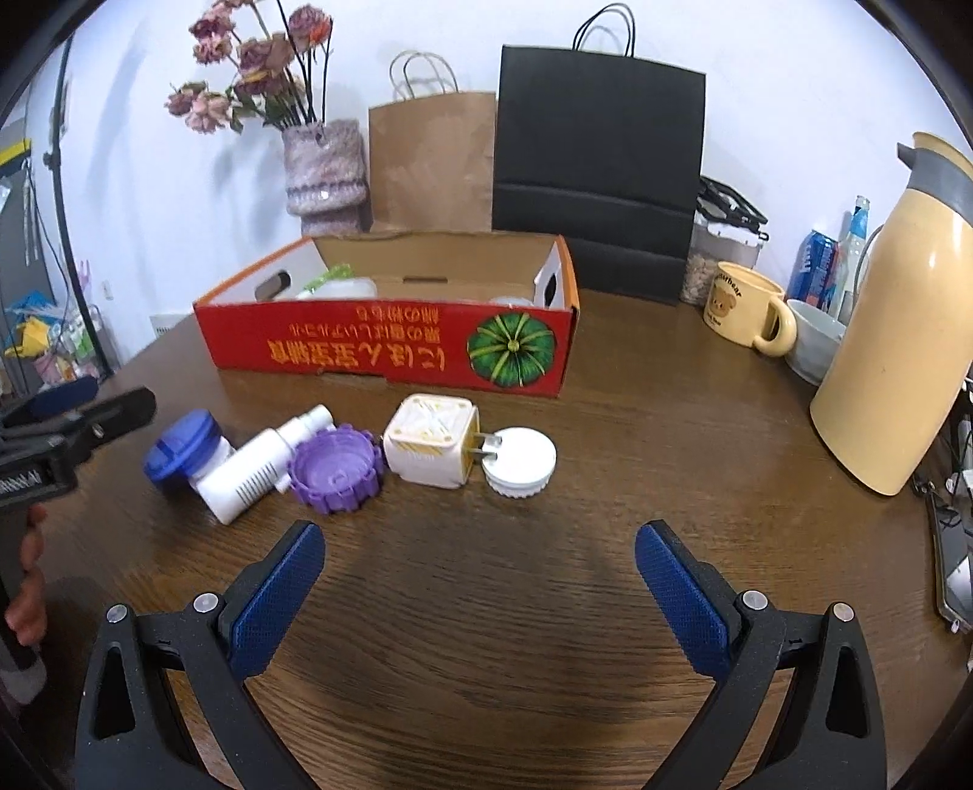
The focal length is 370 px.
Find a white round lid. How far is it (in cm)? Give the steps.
Position in the image: (522, 467)
Opposite edges: (484, 459), (555, 466)
Span in pixels = sqrt((555 - 484)^2 + (466 - 459)^2) = 71 px
Actual span: about 3.7 cm
Distance from the camera = focal length * actual span / span in pixels = 370 * 3.7 / 71 = 19.3 cm
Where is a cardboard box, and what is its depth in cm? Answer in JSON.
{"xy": [433, 327], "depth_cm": 23.9}
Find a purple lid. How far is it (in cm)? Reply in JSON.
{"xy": [335, 470], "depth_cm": 19.2}
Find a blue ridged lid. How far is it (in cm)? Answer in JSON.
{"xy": [190, 440], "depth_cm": 17.8}
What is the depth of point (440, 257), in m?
0.424
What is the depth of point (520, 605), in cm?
14.8
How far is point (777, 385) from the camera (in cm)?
29.1
